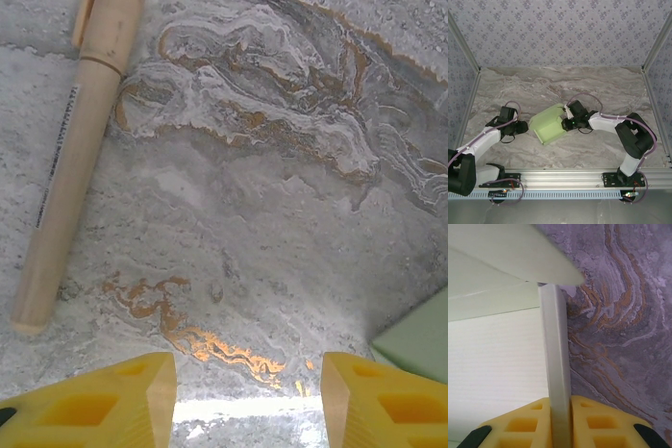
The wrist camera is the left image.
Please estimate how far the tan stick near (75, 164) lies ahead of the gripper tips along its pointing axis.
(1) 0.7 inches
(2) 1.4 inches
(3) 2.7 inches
(2)
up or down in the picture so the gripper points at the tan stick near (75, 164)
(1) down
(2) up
(2)
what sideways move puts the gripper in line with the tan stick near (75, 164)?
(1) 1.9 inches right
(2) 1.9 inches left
(2)
